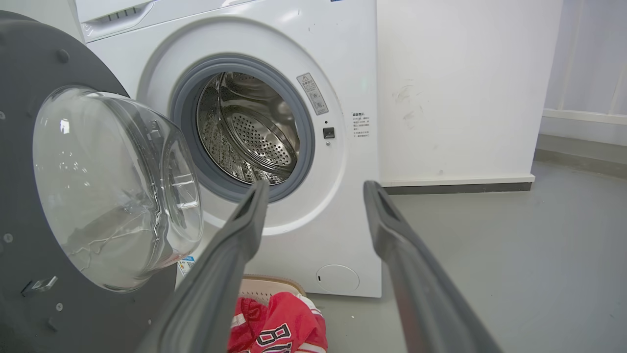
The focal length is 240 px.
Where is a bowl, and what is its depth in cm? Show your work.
Location: (112, 186)
Endpoints: (77, 85), (153, 273)
Size in pixels = √((153 - 77)² + (273 - 85)²) = 203 px
Physical size ≈ 26.4 cm
Distance from the camera = focal length × physical size / size in pixels = 240 × 26.4 / 203 = 31.2 cm
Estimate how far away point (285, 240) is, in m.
0.609
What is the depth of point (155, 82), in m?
0.520
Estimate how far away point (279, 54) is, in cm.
44.2
